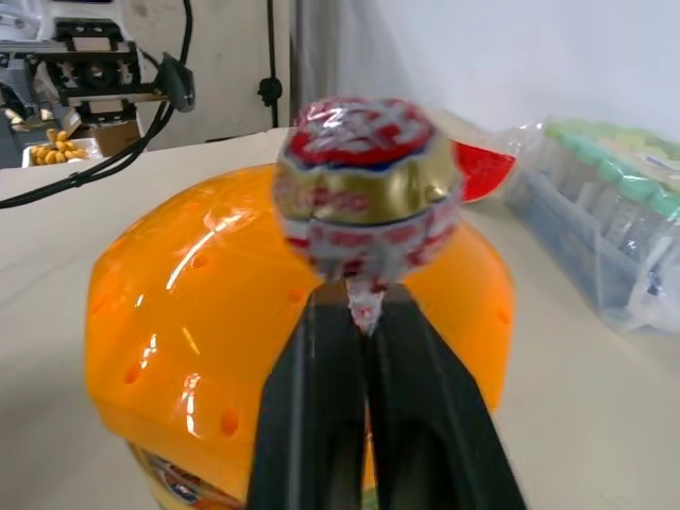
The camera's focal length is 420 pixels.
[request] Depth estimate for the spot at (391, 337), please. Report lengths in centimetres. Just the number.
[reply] 7
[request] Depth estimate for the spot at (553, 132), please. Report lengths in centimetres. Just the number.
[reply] 48
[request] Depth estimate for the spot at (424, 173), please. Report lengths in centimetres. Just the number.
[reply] 7
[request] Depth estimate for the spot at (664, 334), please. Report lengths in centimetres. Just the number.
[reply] 37
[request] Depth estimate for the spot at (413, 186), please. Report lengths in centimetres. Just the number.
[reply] 7
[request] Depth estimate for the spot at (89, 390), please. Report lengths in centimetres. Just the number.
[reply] 12
